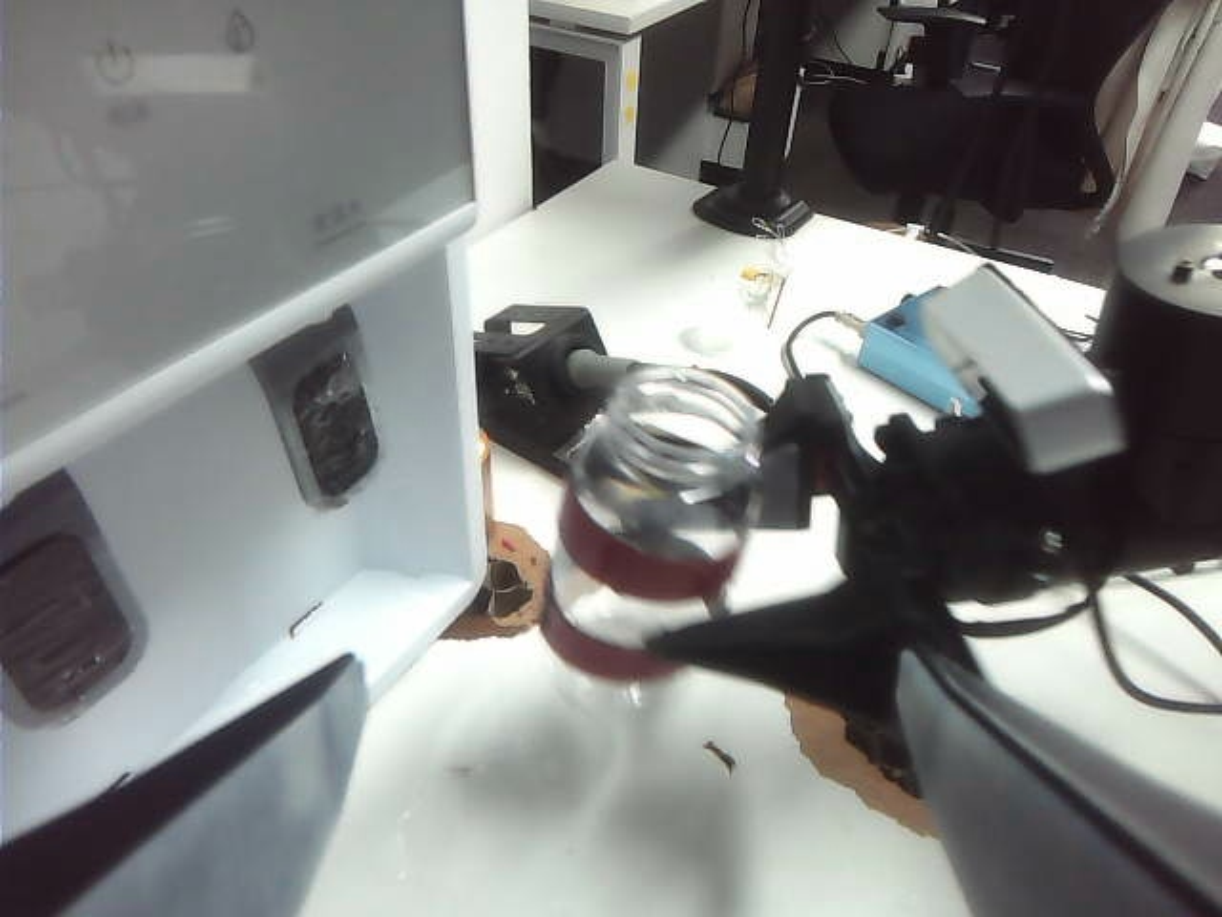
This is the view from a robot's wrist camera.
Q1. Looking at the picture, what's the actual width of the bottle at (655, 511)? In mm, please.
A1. approximately 56 mm

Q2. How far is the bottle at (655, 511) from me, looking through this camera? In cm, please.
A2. approximately 24.7 cm

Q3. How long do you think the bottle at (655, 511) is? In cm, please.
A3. approximately 10.4 cm

